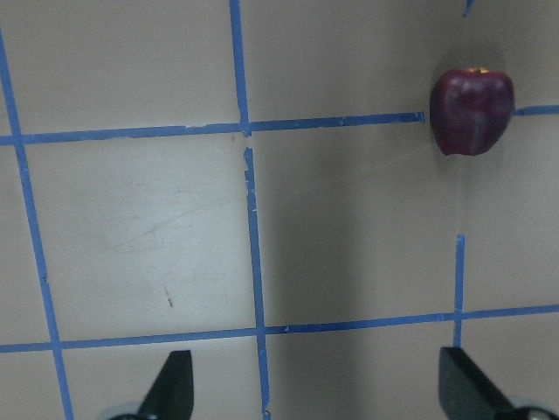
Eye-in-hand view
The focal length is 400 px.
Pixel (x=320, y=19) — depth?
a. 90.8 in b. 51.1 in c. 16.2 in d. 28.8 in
c
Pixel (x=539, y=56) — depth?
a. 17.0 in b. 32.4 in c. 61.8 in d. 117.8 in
a
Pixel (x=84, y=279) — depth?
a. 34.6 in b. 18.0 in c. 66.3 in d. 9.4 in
b
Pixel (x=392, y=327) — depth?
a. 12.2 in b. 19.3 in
b
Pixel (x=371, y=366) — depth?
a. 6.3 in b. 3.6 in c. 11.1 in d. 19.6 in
d
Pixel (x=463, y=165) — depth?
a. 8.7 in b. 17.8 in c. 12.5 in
b
